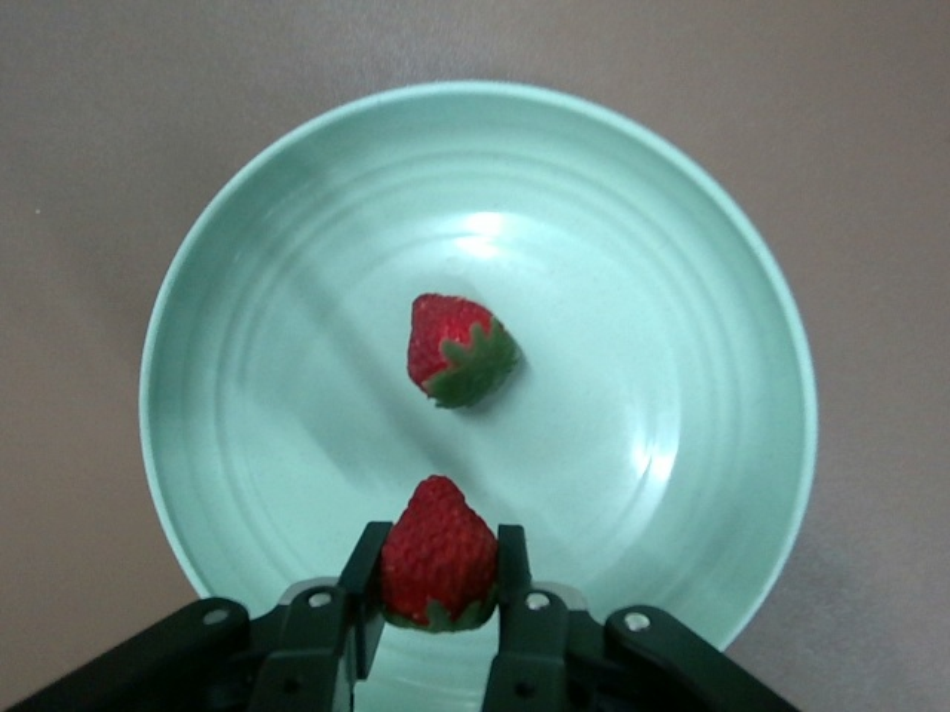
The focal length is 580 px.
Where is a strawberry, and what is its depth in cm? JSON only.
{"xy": [438, 556], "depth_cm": 13.5}
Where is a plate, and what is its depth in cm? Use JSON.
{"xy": [224, 297], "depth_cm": 17.8}
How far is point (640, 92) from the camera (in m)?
0.17
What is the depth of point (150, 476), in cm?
17.7
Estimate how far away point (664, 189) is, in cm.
16.3
